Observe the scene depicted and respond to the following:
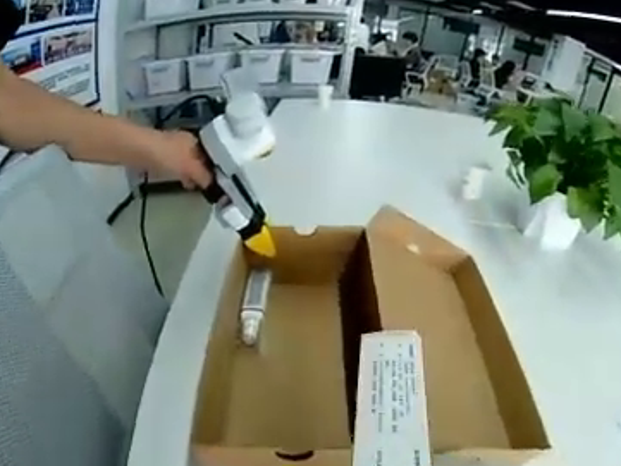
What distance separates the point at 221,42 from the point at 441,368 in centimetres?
409.0

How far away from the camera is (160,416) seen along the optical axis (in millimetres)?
321

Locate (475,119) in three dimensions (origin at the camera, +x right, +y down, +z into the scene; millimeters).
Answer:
(771, -600, 1619)

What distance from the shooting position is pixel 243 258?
17.26 inches

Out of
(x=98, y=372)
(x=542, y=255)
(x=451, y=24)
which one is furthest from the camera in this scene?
(x=451, y=24)

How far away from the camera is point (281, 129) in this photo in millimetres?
1142

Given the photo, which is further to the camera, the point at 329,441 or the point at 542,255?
the point at 542,255

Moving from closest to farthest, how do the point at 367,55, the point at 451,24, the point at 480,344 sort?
the point at 480,344, the point at 367,55, the point at 451,24

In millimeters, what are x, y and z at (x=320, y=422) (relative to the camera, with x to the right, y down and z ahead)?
(5, 180, 317)

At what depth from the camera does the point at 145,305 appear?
1.400 feet

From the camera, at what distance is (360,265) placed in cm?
44.2

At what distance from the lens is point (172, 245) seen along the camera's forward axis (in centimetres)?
204.2

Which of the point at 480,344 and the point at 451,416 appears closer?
the point at 451,416

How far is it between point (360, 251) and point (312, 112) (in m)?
1.039

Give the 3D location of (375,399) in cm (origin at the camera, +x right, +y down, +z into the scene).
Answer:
(2.3, 6.2, 12.4)

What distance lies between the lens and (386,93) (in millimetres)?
2746

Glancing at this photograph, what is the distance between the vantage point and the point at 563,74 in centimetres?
477.6

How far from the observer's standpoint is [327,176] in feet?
2.689

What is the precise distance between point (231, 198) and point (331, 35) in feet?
12.900

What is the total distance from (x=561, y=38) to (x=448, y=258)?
6.759 metres

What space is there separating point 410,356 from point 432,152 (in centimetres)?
99.8

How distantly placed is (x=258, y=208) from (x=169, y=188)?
2485 mm

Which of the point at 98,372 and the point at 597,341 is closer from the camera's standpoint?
the point at 98,372
